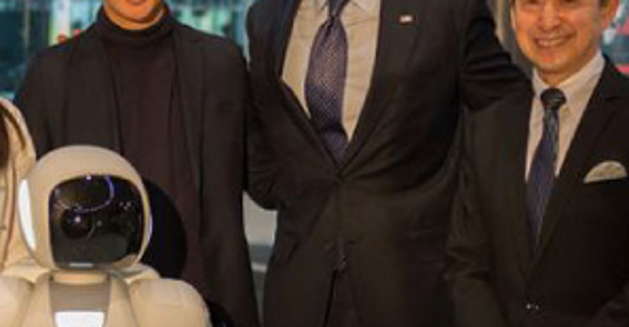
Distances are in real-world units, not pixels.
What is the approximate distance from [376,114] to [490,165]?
483 mm

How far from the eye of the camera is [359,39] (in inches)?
147

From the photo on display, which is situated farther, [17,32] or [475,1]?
[17,32]

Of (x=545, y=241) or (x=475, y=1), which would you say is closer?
(x=545, y=241)

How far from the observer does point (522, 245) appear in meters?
3.15

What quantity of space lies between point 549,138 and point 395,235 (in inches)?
22.0

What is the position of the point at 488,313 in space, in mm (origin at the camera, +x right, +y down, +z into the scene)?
(297, 256, 3169)

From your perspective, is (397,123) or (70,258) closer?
(70,258)

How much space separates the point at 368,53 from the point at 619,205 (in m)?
0.81

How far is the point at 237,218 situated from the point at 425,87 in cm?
46

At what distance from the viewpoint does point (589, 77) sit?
10.4 ft

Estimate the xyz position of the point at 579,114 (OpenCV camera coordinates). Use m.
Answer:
(0.45, -0.08, 3.15)

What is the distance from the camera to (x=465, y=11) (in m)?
3.74

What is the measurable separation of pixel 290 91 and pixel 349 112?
0.41 feet

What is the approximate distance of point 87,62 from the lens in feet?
11.8

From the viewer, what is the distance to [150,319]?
3111 millimetres

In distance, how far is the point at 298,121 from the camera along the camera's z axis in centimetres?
369

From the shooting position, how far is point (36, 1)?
12844 mm

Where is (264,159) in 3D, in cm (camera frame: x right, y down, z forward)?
(-10, -1, 379)

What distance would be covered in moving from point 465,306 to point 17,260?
0.81 meters

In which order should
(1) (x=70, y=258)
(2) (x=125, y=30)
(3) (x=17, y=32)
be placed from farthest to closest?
(3) (x=17, y=32)
(2) (x=125, y=30)
(1) (x=70, y=258)

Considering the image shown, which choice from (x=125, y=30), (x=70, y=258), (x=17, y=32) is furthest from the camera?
(x=17, y=32)

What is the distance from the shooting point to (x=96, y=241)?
3.04 meters
